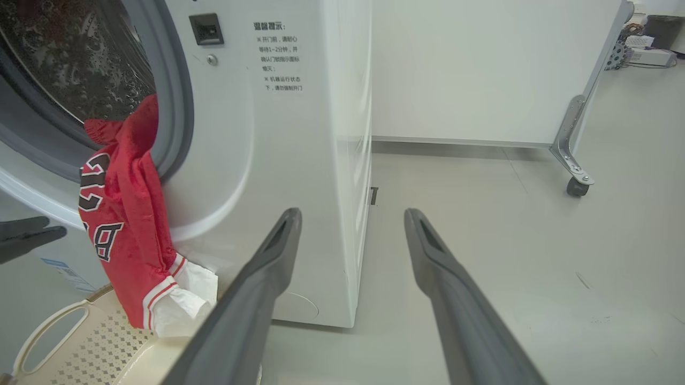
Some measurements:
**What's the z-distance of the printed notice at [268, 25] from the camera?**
17.3 centimeters

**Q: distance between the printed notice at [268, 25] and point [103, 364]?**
52.7 centimeters

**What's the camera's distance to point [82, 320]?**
36.4 centimeters

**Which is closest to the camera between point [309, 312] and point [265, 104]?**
point [265, 104]

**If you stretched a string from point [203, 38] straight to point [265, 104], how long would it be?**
6.7 centimeters

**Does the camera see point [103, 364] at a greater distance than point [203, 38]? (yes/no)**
yes

